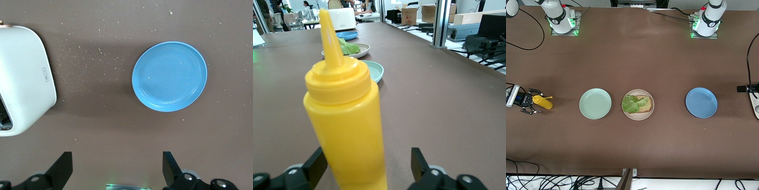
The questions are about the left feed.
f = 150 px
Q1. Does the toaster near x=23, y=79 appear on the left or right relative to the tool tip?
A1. Left

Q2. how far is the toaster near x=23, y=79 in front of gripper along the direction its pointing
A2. About 16.5 cm

